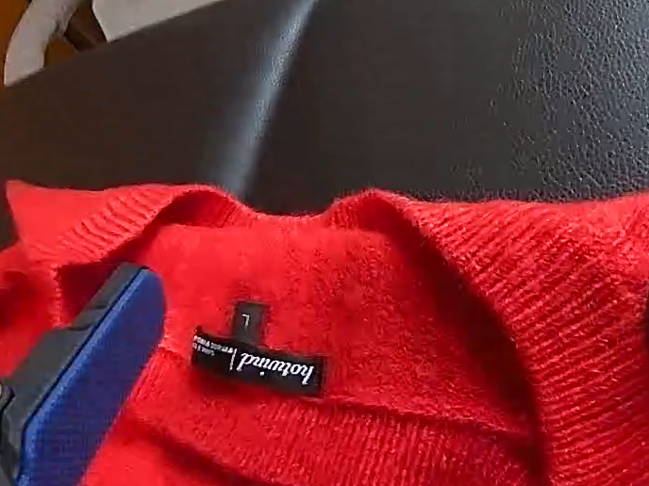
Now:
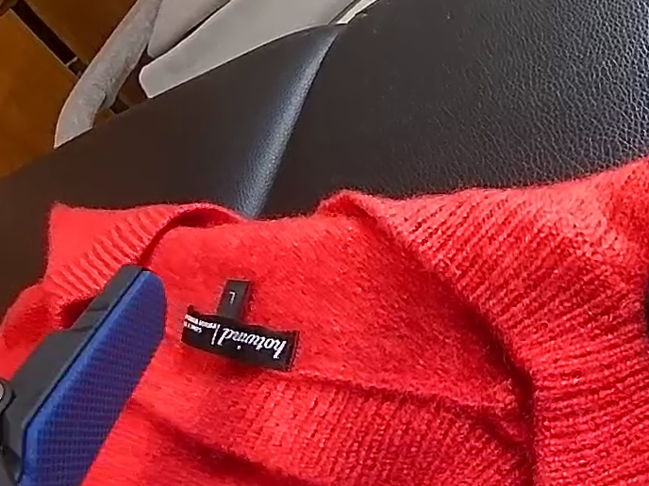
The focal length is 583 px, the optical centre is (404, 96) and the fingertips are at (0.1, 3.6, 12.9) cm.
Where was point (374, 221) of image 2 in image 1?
[399, 225]
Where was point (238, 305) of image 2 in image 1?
[254, 328]
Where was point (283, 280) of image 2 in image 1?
[304, 301]
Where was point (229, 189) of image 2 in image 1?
[214, 156]
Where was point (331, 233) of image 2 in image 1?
[354, 251]
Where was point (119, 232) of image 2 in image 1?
[104, 214]
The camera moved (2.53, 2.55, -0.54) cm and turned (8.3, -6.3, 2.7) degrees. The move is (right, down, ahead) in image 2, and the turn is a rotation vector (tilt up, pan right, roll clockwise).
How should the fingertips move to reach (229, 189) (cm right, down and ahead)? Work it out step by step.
In image 1: (214, 156)
Lens distortion: small
With the camera's turn undone = (214, 156) rotated by (-8.3, 6.3, -2.7) degrees = (284, 248)
Parallax in y = 248 - 189 = 59 px
Pixels from centre = 248 - 96 = 152 px
Depth = (focal length × move down - pixels from centre × move ahead) / parallax = (583 × 2.55 - 152 × (-0.54)) / 59 = (1486.65 - (-82.08)) / 59 = 1568.73 / 59 = 26.6 cm
Right of the camera ≈ -8.3 cm
Down from the camera ≈ 4.4 cm
Offset = (right, down, depth) - fingertips = (-8.3, 4.4, 26.6) - (0.1, 3.6, 12.9) = (-8.4, 0.8, 13.7) cm
Is that point where the fingertips would close? no
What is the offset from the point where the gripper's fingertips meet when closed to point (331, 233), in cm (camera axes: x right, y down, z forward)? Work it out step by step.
In image 1: (354, 251)
Lens distortion: small
With the camera's turn undone = (354, 251) rotated by (-8.3, 6.3, -2.7) degrees = (427, 346)
Parallax in y = 346 - 233 = 113 px
Pixels from centre = 346 - 96 = 250 px
Depth = (focal length × move down - pixels from centre × move ahead) / parallax = (583 × 2.55 - 250 × (-0.54)) / 113 = (1486.65 - (-135)) / 113 = 1621.65 / 113 = 14.4 cm
Right of the camera = (x - centre x) × depth / focal length = (331 - 404) × 14.4 / 583 = -1.8 cm
Down from the camera = (y - centre y) × depth / focal length = (233 - 96) × 14.4 / 583 = 3.4 cm
Offset = (right, down, depth) - fingertips = (-1.8, 3.4, 14.4) - (0.1, 3.6, 12.9) = (-1.9, -0.2, 1.5) cm
Is that point where the fingertips would close? maybe
